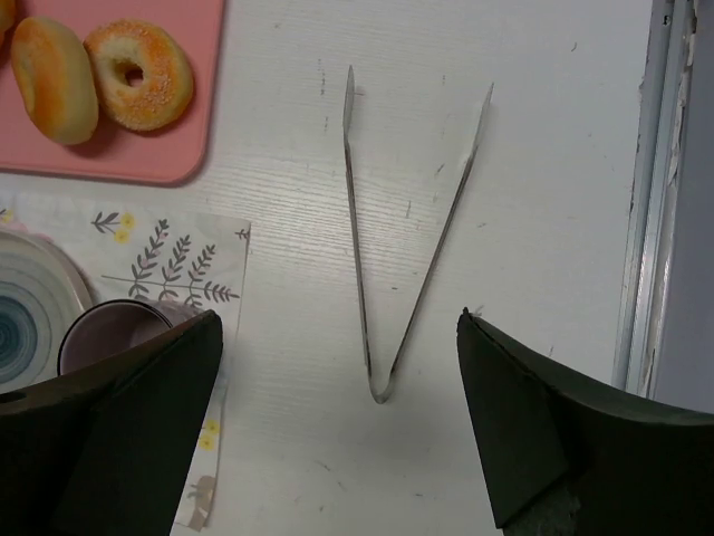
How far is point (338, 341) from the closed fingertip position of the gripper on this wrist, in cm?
22.7

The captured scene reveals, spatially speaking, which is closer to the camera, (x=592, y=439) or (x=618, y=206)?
(x=592, y=439)

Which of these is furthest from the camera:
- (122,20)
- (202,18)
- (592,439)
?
(202,18)

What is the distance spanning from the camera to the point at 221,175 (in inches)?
15.10

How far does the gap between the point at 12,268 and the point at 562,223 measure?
47.7 cm

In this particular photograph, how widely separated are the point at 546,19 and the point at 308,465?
43.8 cm

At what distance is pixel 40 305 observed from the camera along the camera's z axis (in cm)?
37.4

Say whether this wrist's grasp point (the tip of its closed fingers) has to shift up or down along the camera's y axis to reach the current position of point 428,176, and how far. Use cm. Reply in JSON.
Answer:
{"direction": "up", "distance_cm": 10.1}

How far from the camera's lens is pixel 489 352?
0.116m

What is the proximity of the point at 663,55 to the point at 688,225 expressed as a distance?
15.2 cm

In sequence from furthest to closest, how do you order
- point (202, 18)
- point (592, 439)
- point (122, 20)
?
1. point (202, 18)
2. point (122, 20)
3. point (592, 439)

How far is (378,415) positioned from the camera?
369 mm

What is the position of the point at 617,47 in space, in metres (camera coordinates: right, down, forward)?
(0.227, -0.198, 0.377)

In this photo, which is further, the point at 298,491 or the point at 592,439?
the point at 298,491

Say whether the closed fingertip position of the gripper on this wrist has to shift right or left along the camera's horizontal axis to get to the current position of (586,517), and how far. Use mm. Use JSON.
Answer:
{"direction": "right", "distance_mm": 44}

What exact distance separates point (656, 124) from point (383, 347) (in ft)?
1.013

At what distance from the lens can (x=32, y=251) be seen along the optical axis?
1.234ft

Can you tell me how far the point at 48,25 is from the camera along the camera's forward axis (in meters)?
0.325

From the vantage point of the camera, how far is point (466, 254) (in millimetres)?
373

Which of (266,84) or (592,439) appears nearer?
(592,439)

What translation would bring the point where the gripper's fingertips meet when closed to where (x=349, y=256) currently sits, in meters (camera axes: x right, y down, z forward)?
(0.000, -0.032, 0.227)

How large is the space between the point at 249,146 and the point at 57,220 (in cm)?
18.4

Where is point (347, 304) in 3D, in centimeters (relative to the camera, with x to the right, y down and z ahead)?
(-0.8, 2.5, 37.4)

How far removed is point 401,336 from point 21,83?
0.364 metres

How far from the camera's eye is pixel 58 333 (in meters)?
0.372

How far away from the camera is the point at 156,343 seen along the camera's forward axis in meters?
0.111

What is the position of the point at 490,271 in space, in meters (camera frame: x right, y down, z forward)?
(0.113, -0.002, 0.371)
